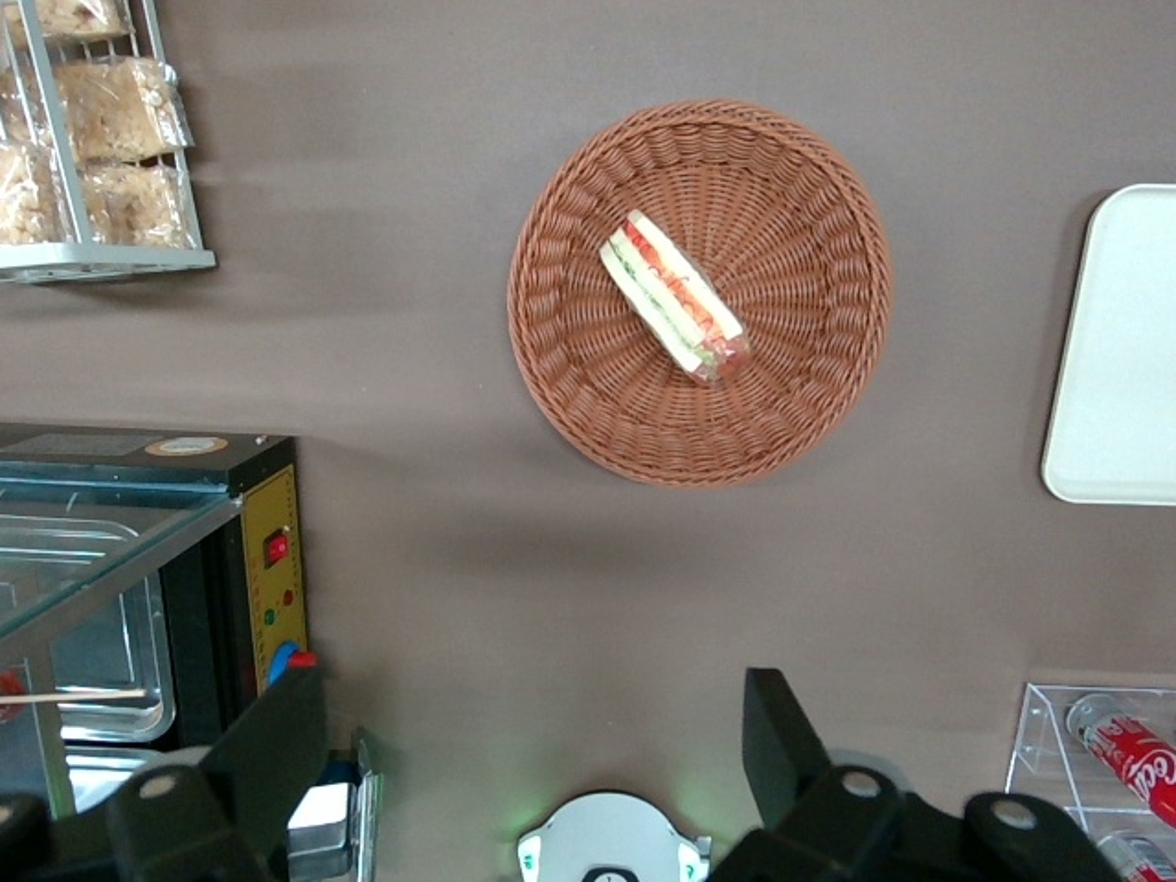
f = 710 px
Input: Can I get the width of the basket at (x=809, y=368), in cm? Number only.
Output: 29.2
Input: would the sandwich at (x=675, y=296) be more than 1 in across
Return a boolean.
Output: True
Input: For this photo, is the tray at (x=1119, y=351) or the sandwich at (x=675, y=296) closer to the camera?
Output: sandwich
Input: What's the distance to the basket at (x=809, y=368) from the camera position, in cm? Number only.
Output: 59.4
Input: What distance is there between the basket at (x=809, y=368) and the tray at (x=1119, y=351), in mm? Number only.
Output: 266
